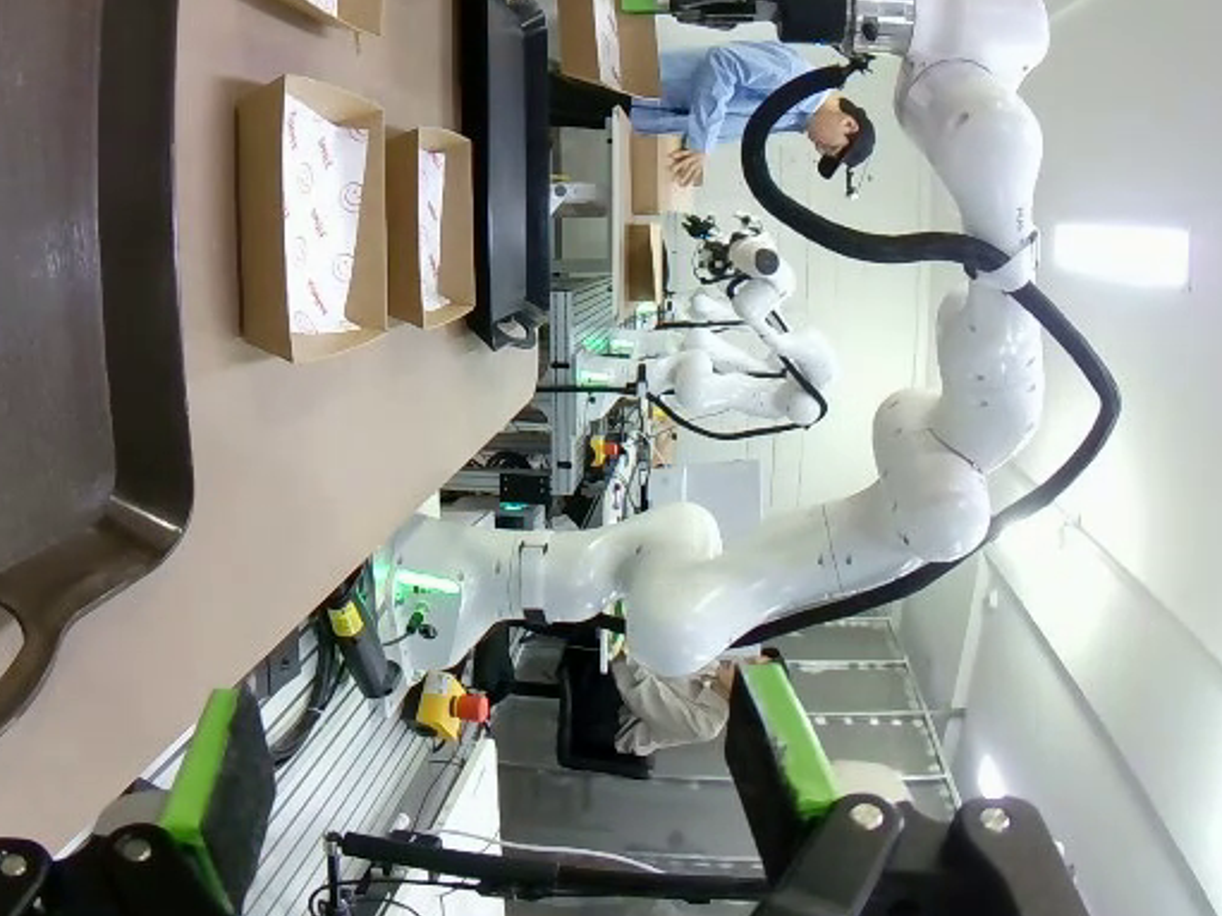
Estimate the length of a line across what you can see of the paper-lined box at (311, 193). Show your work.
Actual size ≈ 15.7 cm
Endpoints: (308, 79), (316, 359)
Size in the image = sqrt((316 - 308)^2 + (359 - 79)^2) = 280 px
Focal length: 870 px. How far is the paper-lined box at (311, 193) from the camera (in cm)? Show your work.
Distance = focal length * actual size / size in the image = 870 * 15.7 / 280 = 48.8 cm
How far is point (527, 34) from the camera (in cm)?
93.9
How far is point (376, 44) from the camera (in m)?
0.591
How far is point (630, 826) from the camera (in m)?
4.235
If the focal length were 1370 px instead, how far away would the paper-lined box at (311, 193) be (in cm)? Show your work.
Distance = focal length * actual size / size in the image = 1370 * 15.7 / 280 = 76.8 cm
